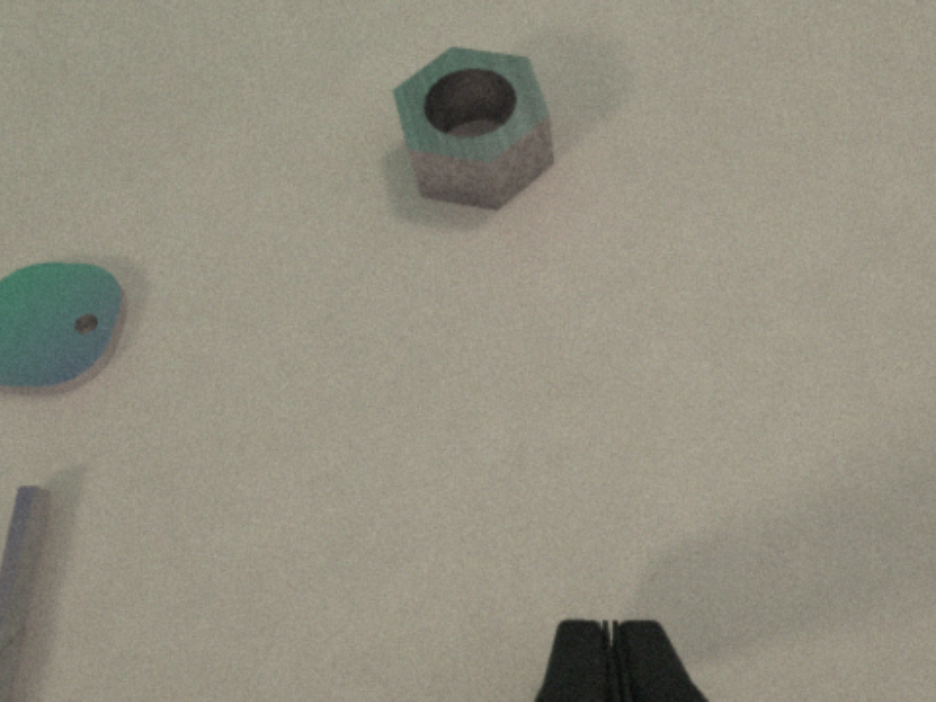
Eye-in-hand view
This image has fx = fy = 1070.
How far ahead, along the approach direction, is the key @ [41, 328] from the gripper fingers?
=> Roughly 4.7 centimeters
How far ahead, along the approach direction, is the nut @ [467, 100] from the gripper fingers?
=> Roughly 7.0 centimeters
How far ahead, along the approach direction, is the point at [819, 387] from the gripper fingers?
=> Roughly 3.3 centimeters
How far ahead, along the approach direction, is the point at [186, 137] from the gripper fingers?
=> Roughly 7.6 centimeters
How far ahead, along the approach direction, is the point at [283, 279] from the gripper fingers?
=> Roughly 5.3 centimeters
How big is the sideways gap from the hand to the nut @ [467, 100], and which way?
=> Left 2.3 centimeters
